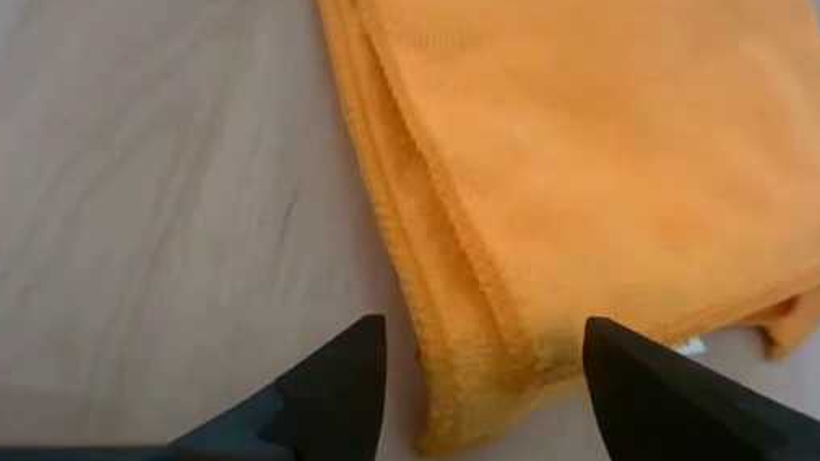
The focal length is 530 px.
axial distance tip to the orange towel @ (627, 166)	4.9 centimeters.
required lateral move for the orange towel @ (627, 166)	Right.
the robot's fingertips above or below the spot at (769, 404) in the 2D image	Above.
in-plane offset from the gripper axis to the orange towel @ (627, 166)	Right by 4.4 centimeters, up by 3.0 centimeters.
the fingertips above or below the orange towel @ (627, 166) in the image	Below.
